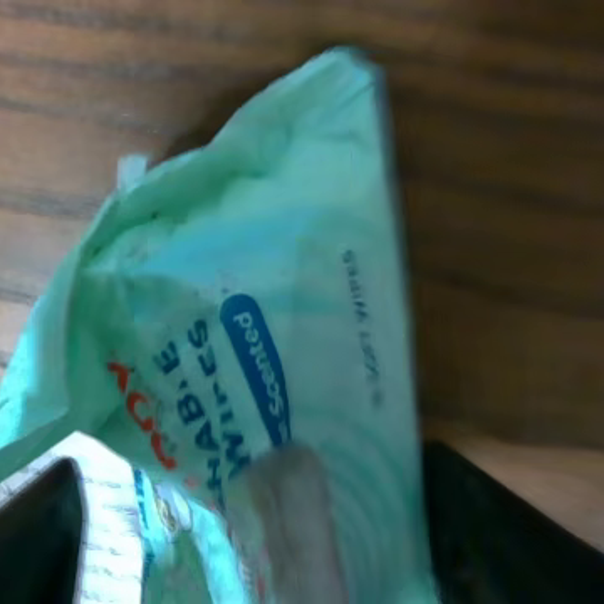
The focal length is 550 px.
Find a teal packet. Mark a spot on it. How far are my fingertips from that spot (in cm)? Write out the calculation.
Where the fingertips would meet: at (235, 499), depth ~ 9.5 cm
Teal packet: at (213, 351), depth ~ 7.6 cm
Forward = object depth - fingertip depth = 7.6 - 9.5 = -1.9 cm
Right of the fingertips ~ -0.3 cm
Down from the fingertips ~ -2.8 cm
Distance = sqrt(forward**2 + right**2 + down**2) = sqrt((-1.9)**2 + (-0.3)**2 + (-2.8)**2) = 3.4 cm
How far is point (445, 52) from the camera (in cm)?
8.5
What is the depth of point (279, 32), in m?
0.087
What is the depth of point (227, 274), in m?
0.077
